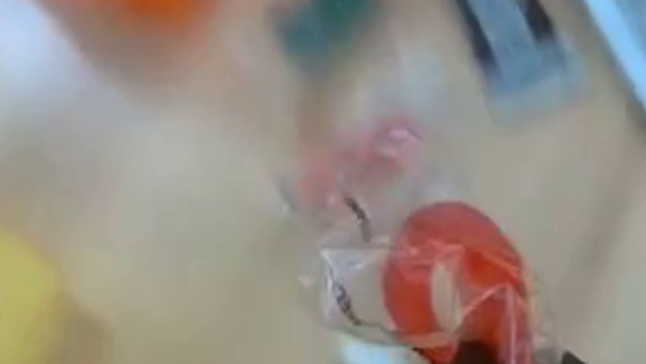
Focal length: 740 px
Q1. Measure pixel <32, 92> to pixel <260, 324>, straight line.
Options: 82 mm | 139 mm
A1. 139 mm

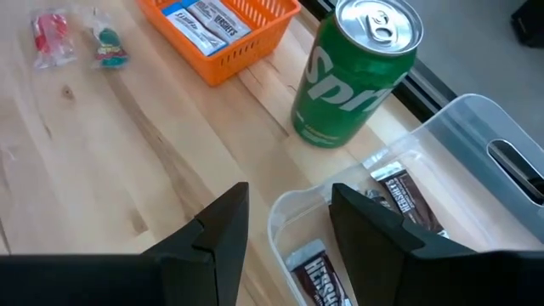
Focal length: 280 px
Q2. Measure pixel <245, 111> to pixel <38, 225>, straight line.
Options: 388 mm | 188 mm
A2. 188 mm

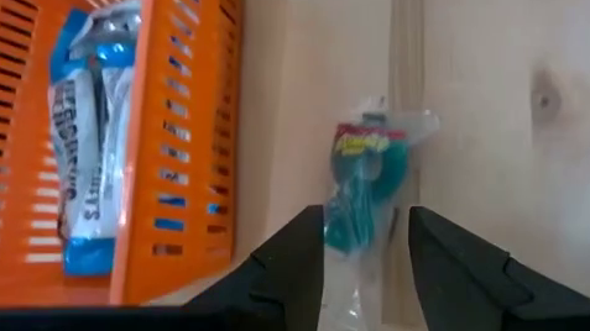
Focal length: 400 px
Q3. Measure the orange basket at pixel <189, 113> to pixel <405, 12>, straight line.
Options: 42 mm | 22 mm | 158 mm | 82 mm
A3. 82 mm

